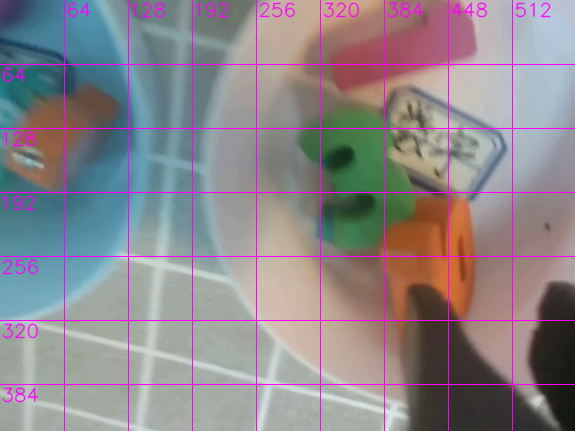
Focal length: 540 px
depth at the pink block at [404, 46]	14.8 cm
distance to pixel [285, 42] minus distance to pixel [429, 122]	-2.6 cm
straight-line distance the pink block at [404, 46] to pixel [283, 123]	4.2 cm
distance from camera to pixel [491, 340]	16.4 cm
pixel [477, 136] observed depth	16.6 cm
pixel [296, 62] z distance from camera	15.9 cm
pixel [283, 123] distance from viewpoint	16.7 cm
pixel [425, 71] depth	16.0 cm
